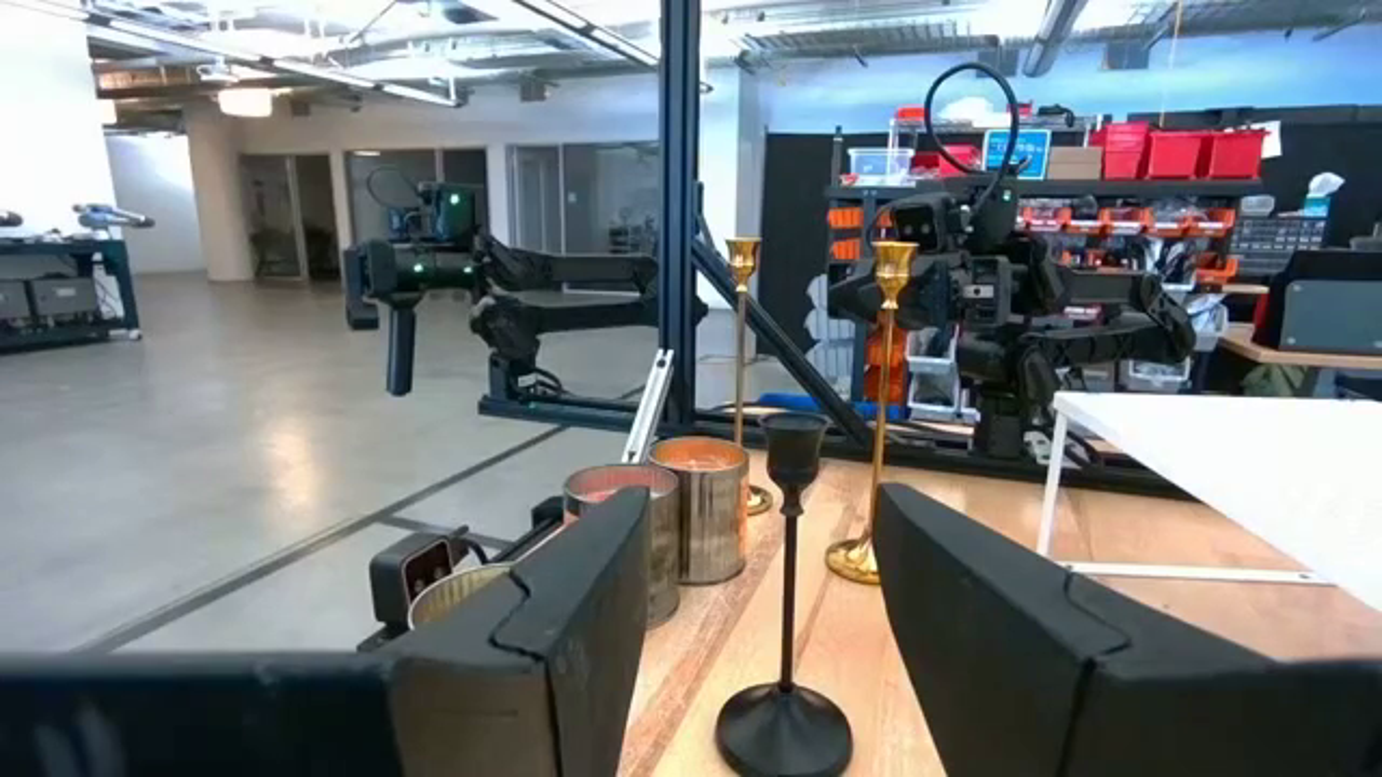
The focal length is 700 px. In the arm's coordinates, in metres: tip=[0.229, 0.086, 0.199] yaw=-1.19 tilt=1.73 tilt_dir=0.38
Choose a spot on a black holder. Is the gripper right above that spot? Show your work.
Black holder: pixel (784, 737)
Where the gripper would land: below the picture
Gap right in the picture ≈ 0.033 m
Gap up in the picture ≈ 0.197 m
Picture right, in the arm's axes = (cos(yaw), sin(yaw)) = (cos(-1.19), sin(-1.19)) = (0.372, -0.928)
Picture up, in the arm's axes = (-sin(yaw), cos(yaw)) = (0.928, 0.372)
Move = gap right × picture right + gap up × picture up = 0.033 × (0.372, -0.928) + 0.197 × (0.928, 0.372) = (0.195, 0.043) m
New position = tip + move = (0.229, 0.086) + (0.195, 0.043) = (0.424, 0.129) m
Length of the move = √(0.195² + 0.043²) = 0.200 m
Lined up (within 0.02 m)? 0.200 ≥ 0.02, so no
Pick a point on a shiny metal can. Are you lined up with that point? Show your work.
Shiny metal can: pixel (707, 462)
Where the gripper would land: below the picture
Gap right in the picture ≈ -0.002 m
Gap up in the picture ≈ 0.393 m
Picture right, in the arm's axes = (cos(yaw), sin(yaw)) = (cos(-1.19), sin(-1.19)) = (0.372, -0.928)
Picture up, in the arm's axes = (-sin(yaw), cos(yaw)) = (0.928, 0.372)
Move = gap right × picture right + gap up × picture up = -0.002 × (0.372, -0.928) + 0.393 × (0.928, 0.372) = (0.364, 0.148) m
New position = tip + move = (0.229, 0.086) + (0.364, 0.148) = (0.593, 0.234) m
Length of the move = √(0.364² + 0.148²) = 0.393 m
Lined up (within 0.02 m)? 0.393 ≥ 0.02, so no
